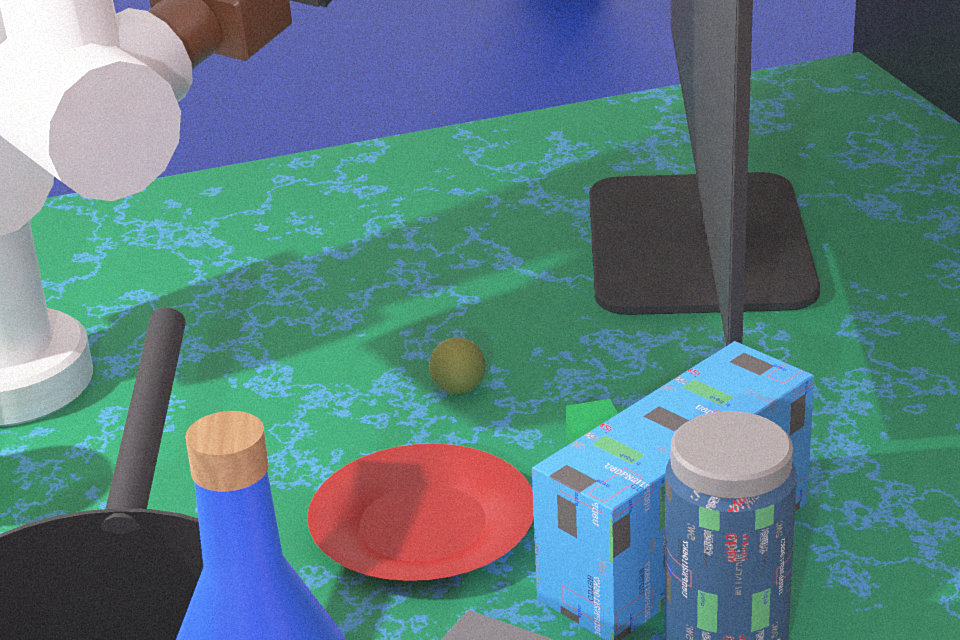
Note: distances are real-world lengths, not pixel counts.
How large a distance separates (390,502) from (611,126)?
0.60 metres

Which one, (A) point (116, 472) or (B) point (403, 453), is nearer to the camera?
(A) point (116, 472)

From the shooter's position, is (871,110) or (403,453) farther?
(871,110)

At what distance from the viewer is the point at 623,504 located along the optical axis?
0.98m

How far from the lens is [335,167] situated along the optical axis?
1590 mm

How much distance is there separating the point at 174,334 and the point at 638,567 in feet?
1.02

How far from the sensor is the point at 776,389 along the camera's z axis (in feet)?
3.51

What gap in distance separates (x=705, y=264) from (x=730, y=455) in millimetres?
457

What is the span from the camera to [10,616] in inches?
38.25

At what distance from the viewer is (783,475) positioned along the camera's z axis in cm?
94.0

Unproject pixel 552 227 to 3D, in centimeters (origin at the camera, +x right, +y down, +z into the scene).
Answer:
(6.0, -7.6, 147.1)

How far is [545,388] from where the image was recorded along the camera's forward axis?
4.138 feet

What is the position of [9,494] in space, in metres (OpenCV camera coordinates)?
(-0.310, 0.115, 1.181)

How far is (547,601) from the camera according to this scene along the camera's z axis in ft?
3.46

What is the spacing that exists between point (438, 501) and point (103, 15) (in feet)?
1.21

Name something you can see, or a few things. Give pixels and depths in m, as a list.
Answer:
- plate (421, 512): 1.136 m
- monitor (666, 211): 1.464 m

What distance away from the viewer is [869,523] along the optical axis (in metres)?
1.11

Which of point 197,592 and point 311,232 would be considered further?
point 311,232
